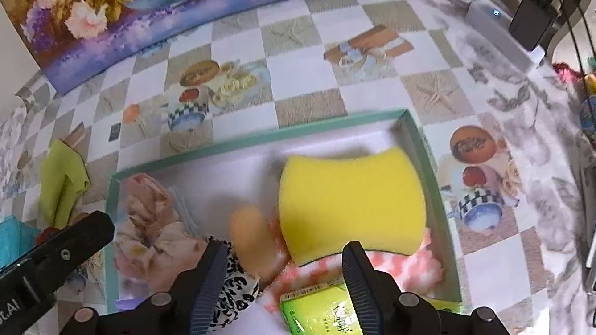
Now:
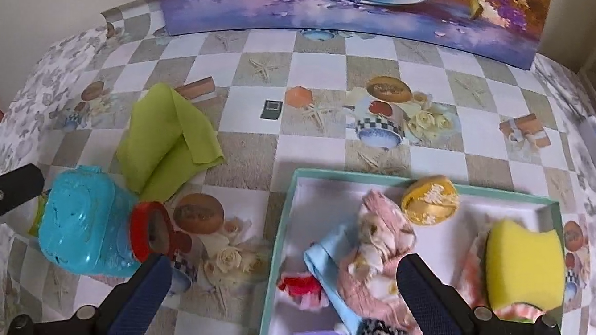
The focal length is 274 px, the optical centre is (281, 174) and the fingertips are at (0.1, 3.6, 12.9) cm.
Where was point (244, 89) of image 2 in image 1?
[99, 123]
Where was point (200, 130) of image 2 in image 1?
[75, 167]
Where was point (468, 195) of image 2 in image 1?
[273, 143]
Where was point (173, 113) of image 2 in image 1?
[59, 162]
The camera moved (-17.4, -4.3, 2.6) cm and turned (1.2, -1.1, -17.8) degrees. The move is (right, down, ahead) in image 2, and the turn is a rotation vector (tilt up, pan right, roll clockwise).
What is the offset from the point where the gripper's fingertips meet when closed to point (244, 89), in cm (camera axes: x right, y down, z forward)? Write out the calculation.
Match in image 1: (99, 123)
Lens distortion: too large to triangulate
Estimated depth ≈ 30.2 cm
Right of the camera ≈ -4.2 cm
Down from the camera ≈ -9.7 cm
From the fingertips = (right, down, depth) − fingertips = (-4.2, -9.7, 30.2) − (0.1, 3.6, 12.9) = (-4.3, -13.3, 17.3) cm
If I closed now, would that point be between the fingertips? no
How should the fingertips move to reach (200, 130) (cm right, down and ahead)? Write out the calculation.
Match in image 1: (75, 167)
Lens distortion: too large to triangulate
Estimated depth ≈ 27.7 cm
Right of the camera ≈ -8.5 cm
Down from the camera ≈ -4.6 cm
From the fingertips = (right, down, depth) − fingertips = (-8.5, -4.6, 27.7) − (0.1, 3.6, 12.9) = (-8.6, -8.2, 14.8) cm
If I closed now, would that point be between the fingertips? no
